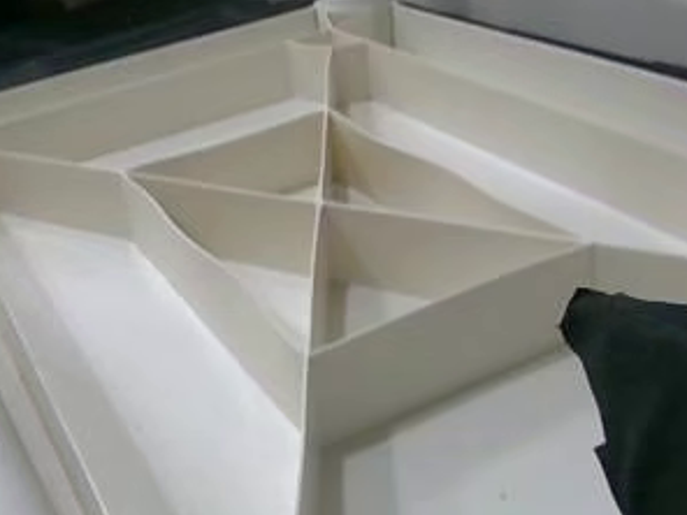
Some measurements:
> Checking: how far is pixel (279, 103) from my camera right now?
21.1 in
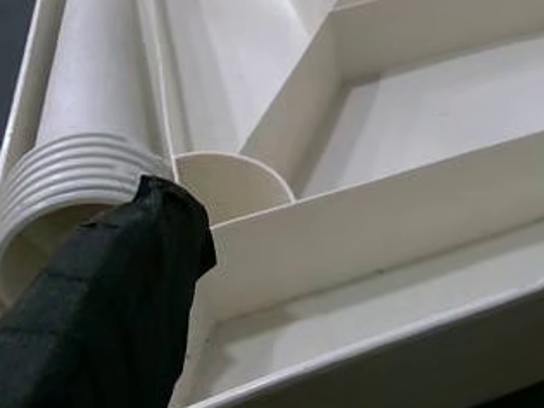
> Checking: how far is pixel (303, 168) from my camera right now?
9.4 in
